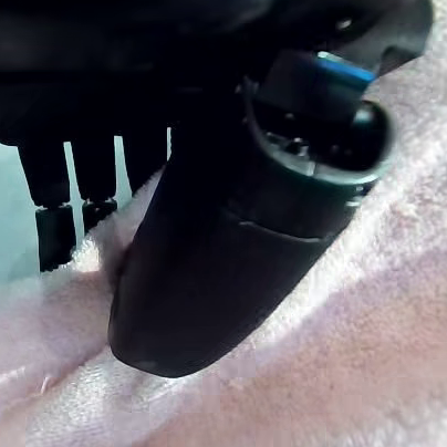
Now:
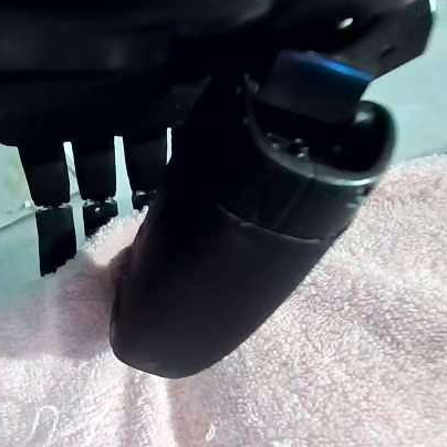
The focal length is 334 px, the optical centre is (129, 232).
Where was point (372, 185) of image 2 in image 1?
on the gripper
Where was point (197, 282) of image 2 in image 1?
on the gripper
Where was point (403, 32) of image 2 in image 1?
on the gripper
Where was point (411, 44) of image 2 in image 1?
on the gripper
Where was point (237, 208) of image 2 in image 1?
on the gripper
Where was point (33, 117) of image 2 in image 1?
on the gripper
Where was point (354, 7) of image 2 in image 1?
on the gripper
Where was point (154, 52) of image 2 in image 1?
on the gripper
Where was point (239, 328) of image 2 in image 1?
on the gripper
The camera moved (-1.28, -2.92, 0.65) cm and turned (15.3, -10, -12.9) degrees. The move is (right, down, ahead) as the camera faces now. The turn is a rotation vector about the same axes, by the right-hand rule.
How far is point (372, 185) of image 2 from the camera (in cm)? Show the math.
In image 1: it moves with the camera, so can't triangulate
Depth ≈ 4.6 cm
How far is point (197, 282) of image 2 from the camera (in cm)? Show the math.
In image 1: it moves with the camera, so can't triangulate
Depth ≈ 6.1 cm
